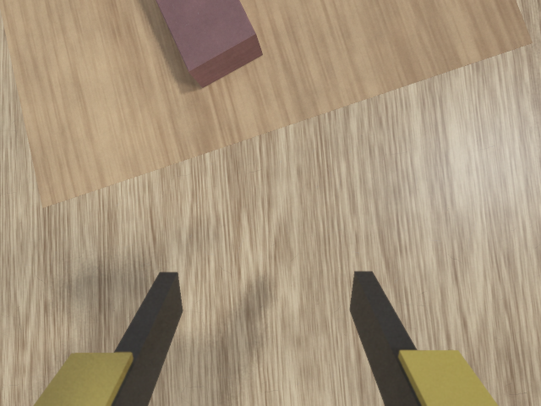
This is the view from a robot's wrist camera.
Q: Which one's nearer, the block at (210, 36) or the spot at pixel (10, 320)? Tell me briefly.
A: The block at (210, 36) is closest.
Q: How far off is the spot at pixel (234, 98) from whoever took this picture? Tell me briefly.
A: The camera is 257 mm from the spot at pixel (234, 98).
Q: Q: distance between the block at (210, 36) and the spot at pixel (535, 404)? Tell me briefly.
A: Around 356 mm.
